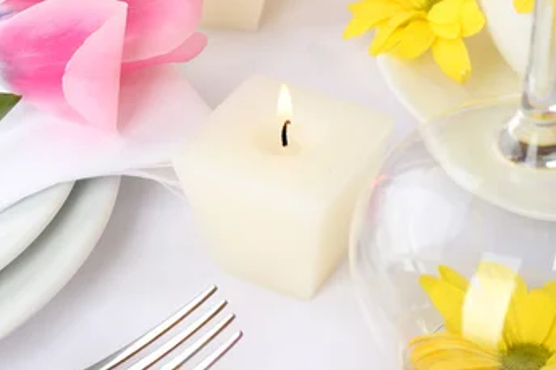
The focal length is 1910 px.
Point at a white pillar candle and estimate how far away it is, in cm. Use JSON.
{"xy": [280, 181], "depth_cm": 51.1}
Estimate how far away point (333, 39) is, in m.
0.629
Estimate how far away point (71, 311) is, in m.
0.527
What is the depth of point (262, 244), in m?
0.520
